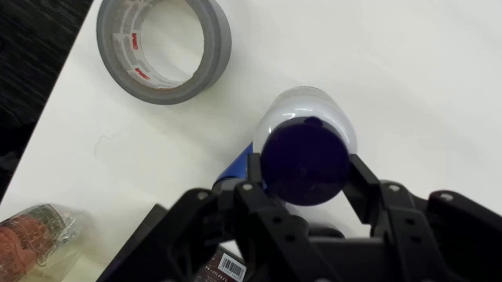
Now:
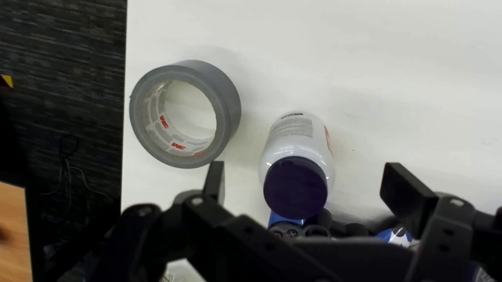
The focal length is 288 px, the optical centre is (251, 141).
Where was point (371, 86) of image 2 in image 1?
[363, 94]
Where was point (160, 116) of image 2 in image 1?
[133, 33]
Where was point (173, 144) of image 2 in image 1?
[137, 69]
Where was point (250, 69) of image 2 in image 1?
[255, 25]
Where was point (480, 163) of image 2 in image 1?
hidden
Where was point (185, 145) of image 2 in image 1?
[150, 76]
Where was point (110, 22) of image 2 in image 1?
out of view
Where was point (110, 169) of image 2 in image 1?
[31, 90]
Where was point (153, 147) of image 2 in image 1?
[112, 61]
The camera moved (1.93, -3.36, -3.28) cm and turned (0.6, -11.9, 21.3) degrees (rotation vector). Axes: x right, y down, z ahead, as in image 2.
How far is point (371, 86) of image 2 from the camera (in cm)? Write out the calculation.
In image 1: (363, 94)
Lens distortion: small
Corrected for the turn = (363, 94) rotated by (-0.6, 11.9, -21.3) degrees = (409, 39)
Shift in y = 39 − 86 = -47 px
Pixels from centre = 39 − 141 = -102 px
Depth = (focal length × move down − pixels from centre × move ahead) / shift = (288 × (-3.36) − (-102) × (-3.28)) / (-47) = (-967.68 − 334.56) / (-47) = -1302.24 / (-47) = 27.7 cm
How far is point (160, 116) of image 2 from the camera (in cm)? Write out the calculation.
In image 1: (133, 33)
Lens distortion: small
Corrected for the turn = (133, 33) rotated by (-0.6, 11.9, -21.3) degrees = (170, 80)
Shift in y = 80 − 116 = -36 px
Pixels from centre = 80 − 141 = -61 px
Depth = (focal length × move down − pixels from centre × move ahead) / shift = (288 × (-3.36) − (-61) × (-3.28)) / (-36) = (-967.68 − 200.08) / (-36) = -1167.76 / (-36) = 32.4 cm
